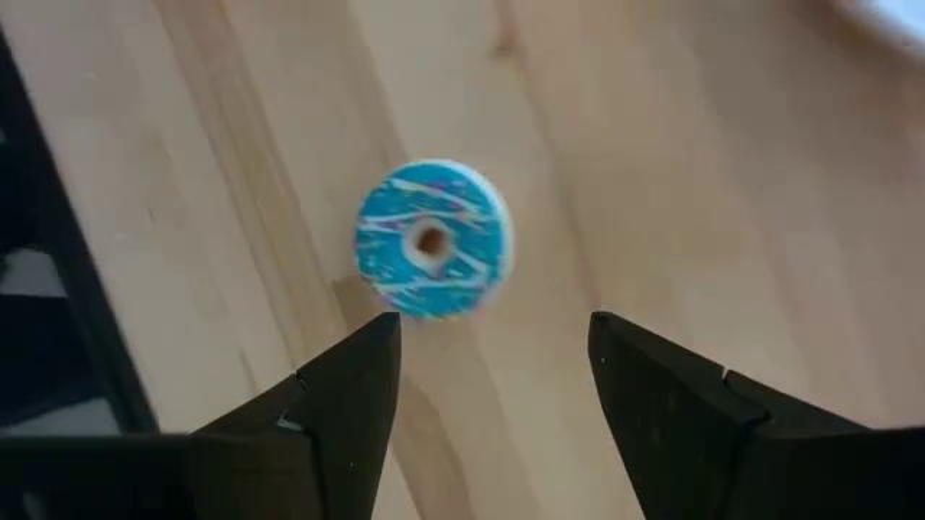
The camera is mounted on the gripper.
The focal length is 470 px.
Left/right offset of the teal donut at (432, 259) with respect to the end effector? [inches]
Should be 0.7 in left.
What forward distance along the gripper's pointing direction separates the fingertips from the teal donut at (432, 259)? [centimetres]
Estimated 3.3 cm.
